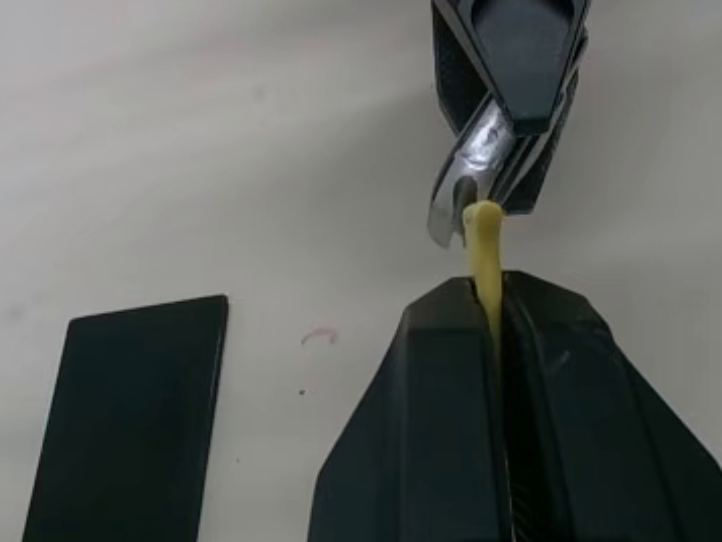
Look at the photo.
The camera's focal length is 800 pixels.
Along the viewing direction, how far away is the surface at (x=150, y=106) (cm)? 30.8
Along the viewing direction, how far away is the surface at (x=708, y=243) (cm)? 19.3
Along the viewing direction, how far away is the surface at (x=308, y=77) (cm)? 28.0
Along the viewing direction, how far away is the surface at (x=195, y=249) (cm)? 26.4
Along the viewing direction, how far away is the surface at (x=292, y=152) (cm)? 26.7
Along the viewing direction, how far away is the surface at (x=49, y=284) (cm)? 28.4
